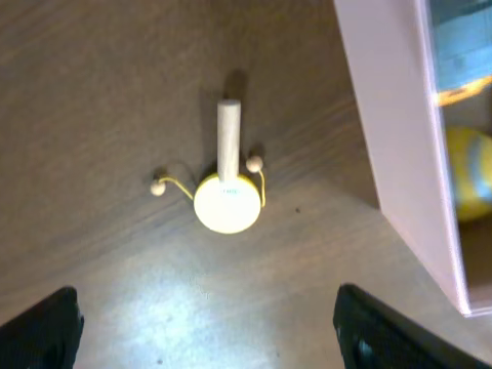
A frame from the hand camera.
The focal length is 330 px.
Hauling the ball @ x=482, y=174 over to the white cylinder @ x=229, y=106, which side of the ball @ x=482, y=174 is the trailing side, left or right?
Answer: right
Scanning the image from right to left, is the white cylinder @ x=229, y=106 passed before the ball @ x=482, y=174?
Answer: no
